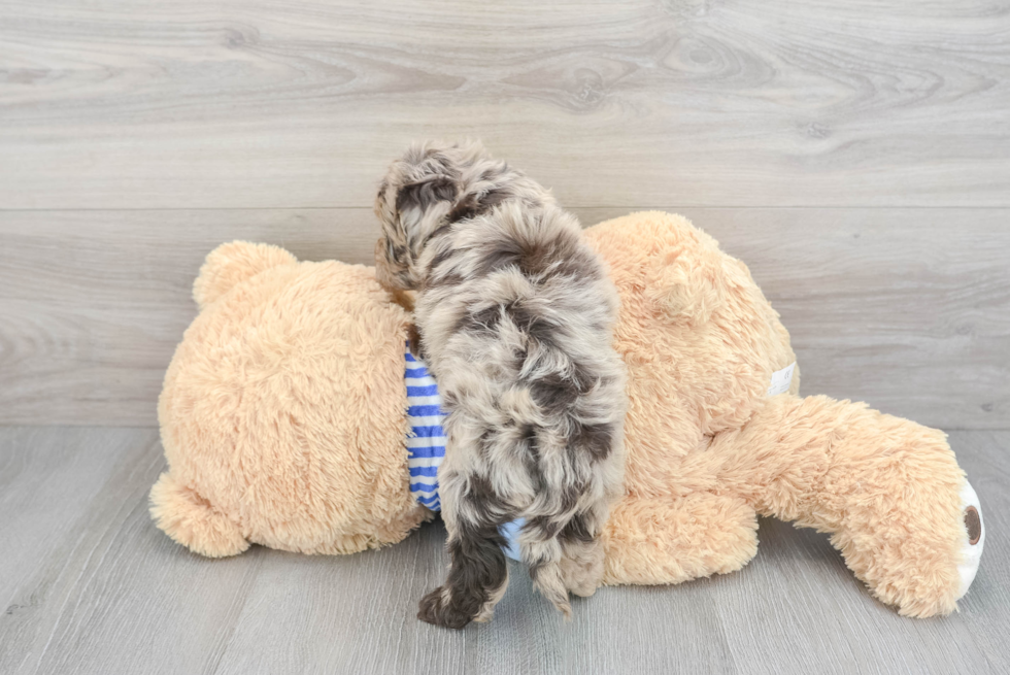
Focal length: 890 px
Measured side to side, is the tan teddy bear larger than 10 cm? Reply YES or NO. YES
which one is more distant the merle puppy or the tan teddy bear The tan teddy bear
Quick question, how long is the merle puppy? 34.7 cm
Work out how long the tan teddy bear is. 67.1 cm
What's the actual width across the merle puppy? 12.8 cm
